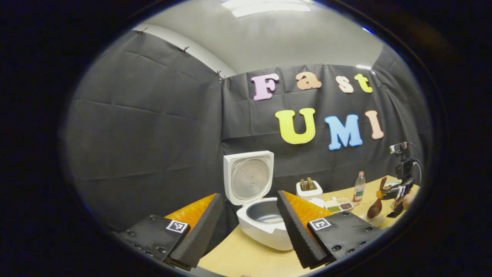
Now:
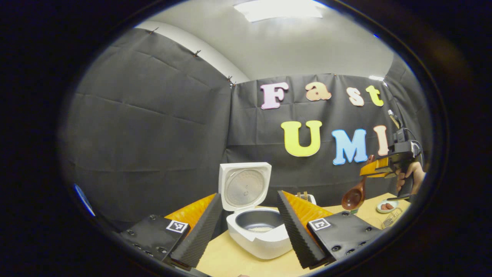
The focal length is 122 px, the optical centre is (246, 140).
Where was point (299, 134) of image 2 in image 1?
[294, 122]
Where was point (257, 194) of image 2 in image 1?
[263, 185]
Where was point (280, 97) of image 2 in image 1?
[272, 88]
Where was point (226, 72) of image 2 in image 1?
[214, 67]
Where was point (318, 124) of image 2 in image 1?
[312, 112]
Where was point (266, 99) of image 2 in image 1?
[258, 90]
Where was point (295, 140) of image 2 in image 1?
[291, 128]
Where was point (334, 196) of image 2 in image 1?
[335, 181]
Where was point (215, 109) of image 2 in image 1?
[207, 104]
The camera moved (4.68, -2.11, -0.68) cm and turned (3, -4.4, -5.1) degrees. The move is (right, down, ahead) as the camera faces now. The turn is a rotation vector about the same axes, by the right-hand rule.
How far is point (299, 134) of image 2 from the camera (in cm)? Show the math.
Match in image 1: (294, 122)
Lens distortion: small
Without the rotation = (294, 122) rotated by (-3, 4.4, 5.1) degrees = (306, 133)
Shift in x = 306 - 299 = 7 px, too small to triangulate
Depth ≈ 94.4 cm
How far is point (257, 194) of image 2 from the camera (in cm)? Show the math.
Match in image 1: (263, 185)
Lens distortion: too large to triangulate
Depth ≈ 56.9 cm
